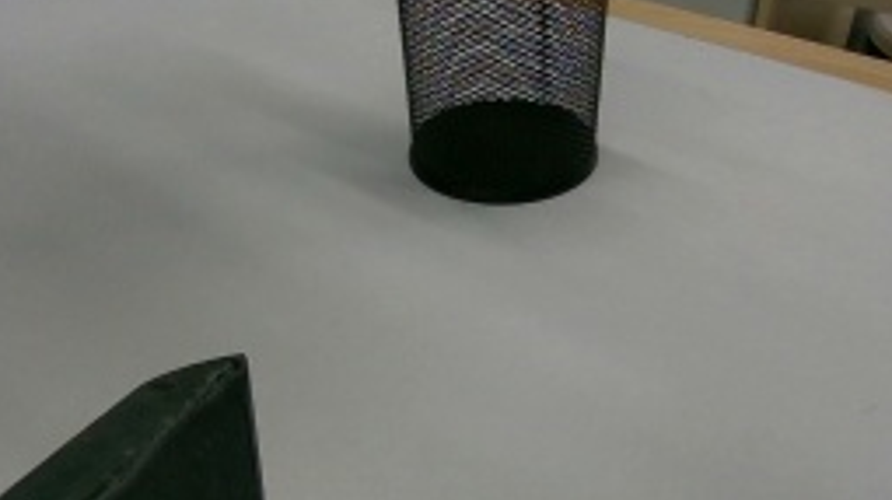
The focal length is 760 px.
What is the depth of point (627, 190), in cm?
31.7
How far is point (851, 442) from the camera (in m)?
0.216
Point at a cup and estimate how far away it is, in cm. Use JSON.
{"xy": [501, 68], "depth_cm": 27.2}
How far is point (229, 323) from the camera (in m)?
0.254
